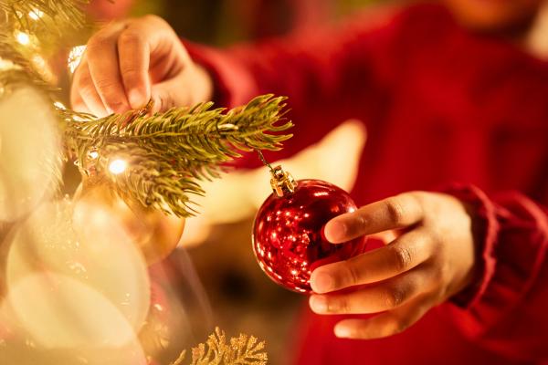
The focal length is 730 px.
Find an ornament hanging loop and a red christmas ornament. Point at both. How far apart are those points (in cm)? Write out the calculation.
Ornament hanging loop: at (279, 178), depth ≈ 37.6 cm
Red christmas ornament: at (300, 230), depth ≈ 36.4 cm
Offset in the image plane ≈ 2.8 cm
Depth offset = 37.6 - 36.4 = 1.2 cm
Total distance = sqrt(offset in the image plane^2 + depth offset^2) = sqrt(2.8^2 + 1.2^2) = 3.0 cm
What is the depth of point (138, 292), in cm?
38.1
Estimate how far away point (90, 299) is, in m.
0.38
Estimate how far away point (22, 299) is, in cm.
37.4
